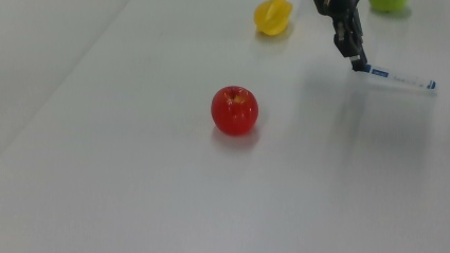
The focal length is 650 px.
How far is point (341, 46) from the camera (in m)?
1.090
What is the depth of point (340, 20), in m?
1.089
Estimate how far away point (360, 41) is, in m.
1.150
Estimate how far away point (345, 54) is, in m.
1.114
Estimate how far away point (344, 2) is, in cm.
107.5
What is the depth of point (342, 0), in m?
1.073
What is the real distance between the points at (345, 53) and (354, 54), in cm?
1.4
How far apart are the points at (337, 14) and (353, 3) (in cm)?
3.1
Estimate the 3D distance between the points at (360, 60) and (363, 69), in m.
0.018
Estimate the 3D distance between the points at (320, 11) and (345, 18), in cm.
4.5
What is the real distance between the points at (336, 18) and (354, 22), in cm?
3.7
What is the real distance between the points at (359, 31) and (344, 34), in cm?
6.8
